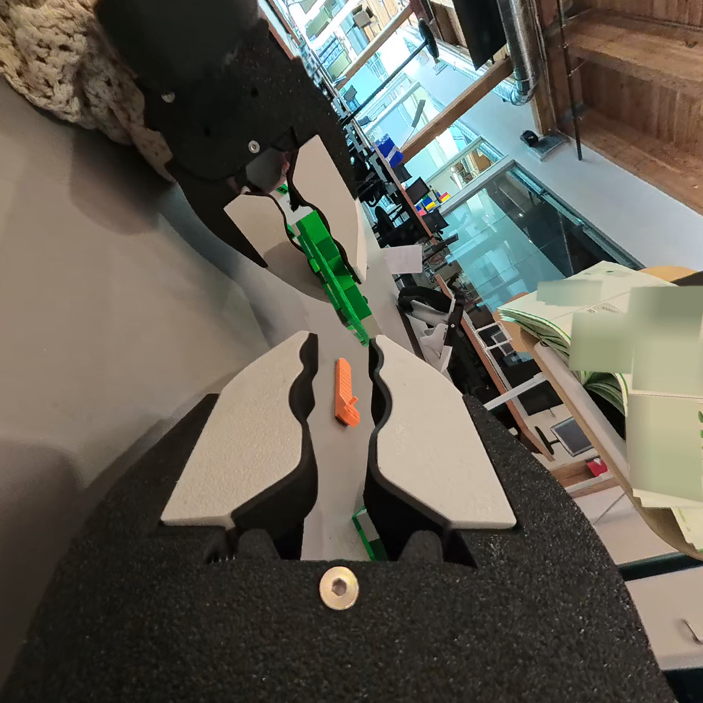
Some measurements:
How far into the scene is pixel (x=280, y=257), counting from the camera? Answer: Roughly 20.6 cm.
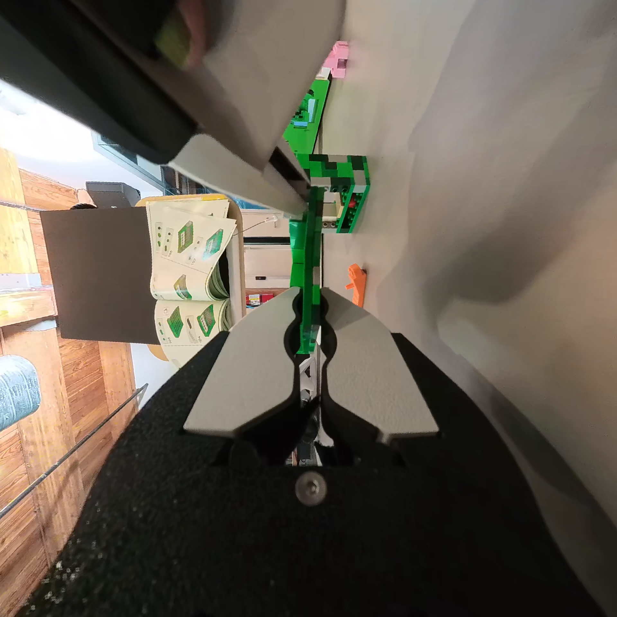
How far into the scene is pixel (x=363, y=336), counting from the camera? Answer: Roughly 9.4 cm.
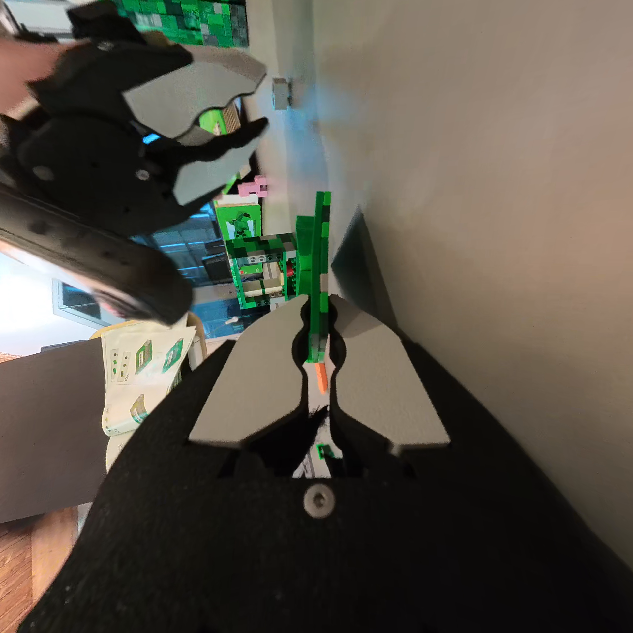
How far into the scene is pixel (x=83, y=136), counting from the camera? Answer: Roughly 12.3 cm.
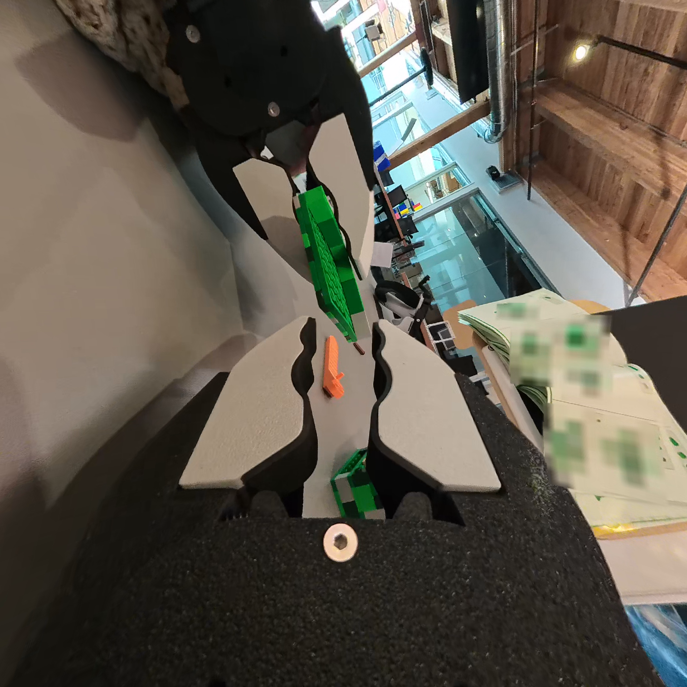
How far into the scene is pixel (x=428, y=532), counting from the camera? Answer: Roughly 5.1 cm.
